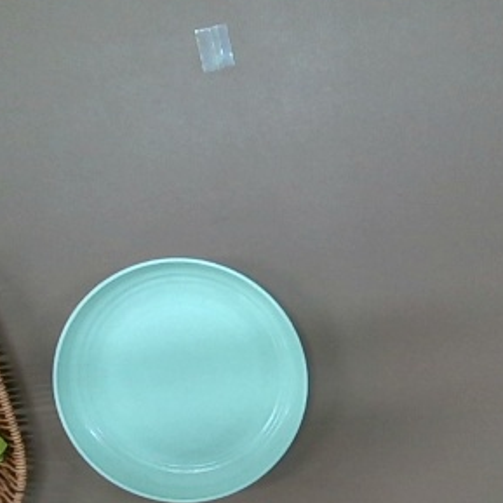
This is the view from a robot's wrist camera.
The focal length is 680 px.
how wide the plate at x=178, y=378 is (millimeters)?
Something like 200 mm.
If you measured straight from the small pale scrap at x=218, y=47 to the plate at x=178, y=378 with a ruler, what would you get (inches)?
I get 10.0 in.
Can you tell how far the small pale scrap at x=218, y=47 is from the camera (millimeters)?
497 mm, roughly.
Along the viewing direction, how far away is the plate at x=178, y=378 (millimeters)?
Around 548 mm.
